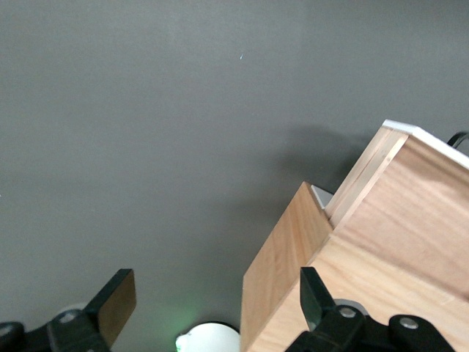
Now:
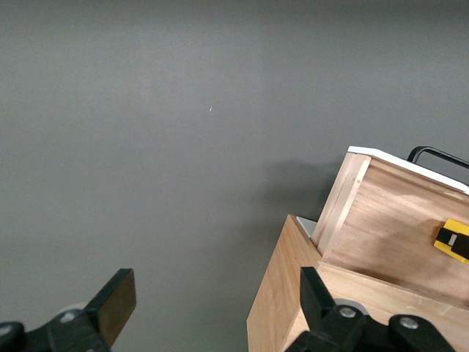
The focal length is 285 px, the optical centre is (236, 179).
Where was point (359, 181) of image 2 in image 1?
[389, 159]
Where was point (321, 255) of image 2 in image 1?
[332, 228]
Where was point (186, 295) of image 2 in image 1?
[189, 244]
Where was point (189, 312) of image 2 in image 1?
[189, 259]
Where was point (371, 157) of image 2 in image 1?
[408, 135]
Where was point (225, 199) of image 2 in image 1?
[241, 155]
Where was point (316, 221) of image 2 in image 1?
[332, 193]
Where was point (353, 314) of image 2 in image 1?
on the gripper
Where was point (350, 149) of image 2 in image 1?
[386, 124]
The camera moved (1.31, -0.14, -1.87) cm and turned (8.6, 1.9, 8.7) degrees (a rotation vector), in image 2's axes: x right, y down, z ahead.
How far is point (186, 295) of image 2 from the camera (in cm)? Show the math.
Match in image 1: (189, 244)
Lens distortion: small
Corrected for the turn = (189, 244) rotated by (-8.6, -1.9, -8.7) degrees = (191, 299)
Disparity in x = 191 - 186 = 5 px, too small to triangulate
Estimated depth ≈ 60.9 cm
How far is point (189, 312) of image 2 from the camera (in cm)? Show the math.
Match in image 1: (189, 259)
Lens distortion: small
Corrected for the turn = (189, 259) rotated by (-8.6, -1.9, -8.7) degrees = (193, 316)
Disparity in x = 193 - 189 = 4 px, too small to triangulate
Estimated depth ≈ 61.7 cm
